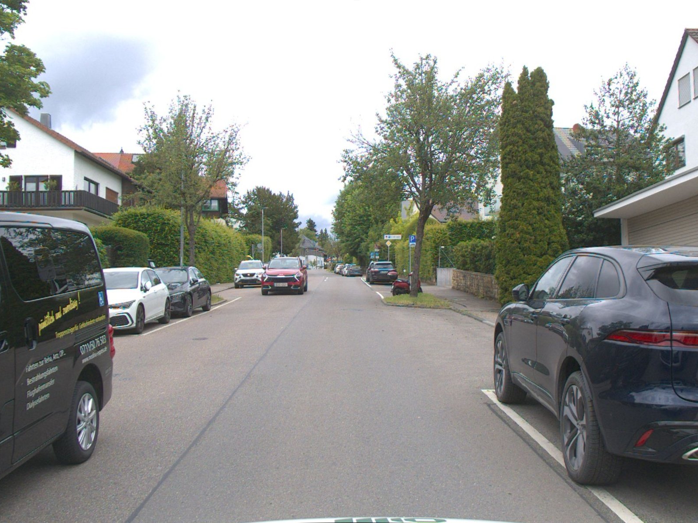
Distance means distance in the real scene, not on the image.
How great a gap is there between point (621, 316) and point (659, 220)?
1794 cm

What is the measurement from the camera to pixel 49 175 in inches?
1703

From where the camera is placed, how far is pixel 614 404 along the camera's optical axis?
4.51 m

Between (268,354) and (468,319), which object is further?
(468,319)

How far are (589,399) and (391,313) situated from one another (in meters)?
16.6

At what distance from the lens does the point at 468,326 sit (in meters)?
17.6

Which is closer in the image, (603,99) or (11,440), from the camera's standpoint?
(11,440)

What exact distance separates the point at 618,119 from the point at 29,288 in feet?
74.3

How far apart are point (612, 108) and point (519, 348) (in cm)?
1808

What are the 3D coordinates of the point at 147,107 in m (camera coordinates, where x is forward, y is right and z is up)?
(25.68, -7.34, 5.34)

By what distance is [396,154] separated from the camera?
2663 cm

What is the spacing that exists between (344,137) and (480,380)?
19.6 meters

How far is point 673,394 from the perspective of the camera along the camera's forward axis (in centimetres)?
420

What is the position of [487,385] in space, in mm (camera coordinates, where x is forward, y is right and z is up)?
(8974, 1770, -1513)

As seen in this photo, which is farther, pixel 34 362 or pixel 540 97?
pixel 540 97

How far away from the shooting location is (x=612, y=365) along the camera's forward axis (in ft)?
14.9

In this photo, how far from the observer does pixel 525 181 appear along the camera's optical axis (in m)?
22.8

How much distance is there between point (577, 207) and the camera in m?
23.8

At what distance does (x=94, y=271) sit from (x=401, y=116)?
70.8 feet

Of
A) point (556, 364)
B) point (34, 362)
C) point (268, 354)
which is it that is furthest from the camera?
point (268, 354)

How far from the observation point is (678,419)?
13.4ft

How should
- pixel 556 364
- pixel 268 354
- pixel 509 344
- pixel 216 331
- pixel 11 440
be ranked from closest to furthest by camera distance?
1. pixel 11 440
2. pixel 556 364
3. pixel 509 344
4. pixel 268 354
5. pixel 216 331

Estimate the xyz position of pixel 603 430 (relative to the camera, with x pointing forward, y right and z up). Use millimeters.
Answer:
(4727, 1706, -1082)
